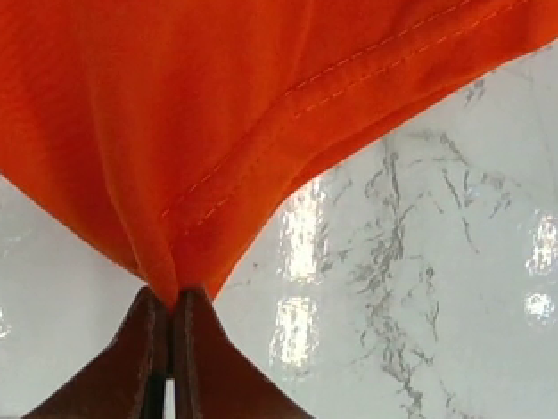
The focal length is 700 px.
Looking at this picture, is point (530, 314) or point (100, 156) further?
point (530, 314)

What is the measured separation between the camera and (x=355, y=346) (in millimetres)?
194

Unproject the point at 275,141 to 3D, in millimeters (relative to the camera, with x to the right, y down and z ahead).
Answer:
(-1, -17, 173)

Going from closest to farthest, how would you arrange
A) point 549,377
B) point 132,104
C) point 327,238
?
point 132,104 < point 327,238 < point 549,377

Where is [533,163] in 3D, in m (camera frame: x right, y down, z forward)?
(0.065, -0.012, 0.190)

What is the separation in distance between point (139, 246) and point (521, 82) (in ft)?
0.34

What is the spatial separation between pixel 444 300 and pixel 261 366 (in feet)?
0.17

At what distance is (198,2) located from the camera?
15.8 centimetres

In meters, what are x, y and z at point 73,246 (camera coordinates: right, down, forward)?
(-0.051, 0.009, 0.169)

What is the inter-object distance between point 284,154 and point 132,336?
0.07 metres

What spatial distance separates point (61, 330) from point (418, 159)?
10.0cm

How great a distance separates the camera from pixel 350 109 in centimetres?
17.6

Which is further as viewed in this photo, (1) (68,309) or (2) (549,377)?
(2) (549,377)

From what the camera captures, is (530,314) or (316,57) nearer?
(316,57)

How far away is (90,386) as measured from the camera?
0.297 ft

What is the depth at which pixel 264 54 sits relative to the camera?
0.17 m

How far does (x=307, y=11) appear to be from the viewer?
0.17 meters

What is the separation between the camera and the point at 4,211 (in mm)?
162

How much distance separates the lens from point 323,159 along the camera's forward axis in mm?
177

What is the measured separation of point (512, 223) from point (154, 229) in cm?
9.5

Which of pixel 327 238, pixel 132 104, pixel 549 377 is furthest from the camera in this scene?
pixel 549 377

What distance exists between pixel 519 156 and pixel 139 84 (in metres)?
0.10

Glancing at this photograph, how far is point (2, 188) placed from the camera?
0.527ft
